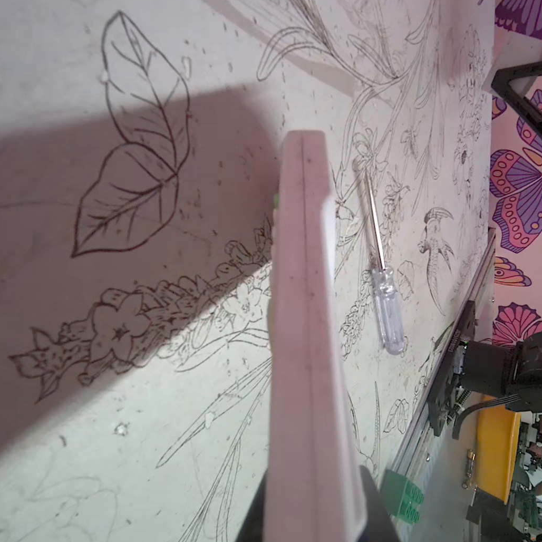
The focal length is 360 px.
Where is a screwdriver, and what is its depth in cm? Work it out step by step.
Pixel: (383, 277)
Endpoints: (367, 178), (397, 355)
Span in the image = √((397 − 367)² + (355 − 178)²) = 180 px
True span ≈ 13.6 cm
Depth = focal length × true span ÷ span in the image = 360 × 13.6 ÷ 180 = 27.2 cm
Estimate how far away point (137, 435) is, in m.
0.121
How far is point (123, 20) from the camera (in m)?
0.102
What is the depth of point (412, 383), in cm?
37.0
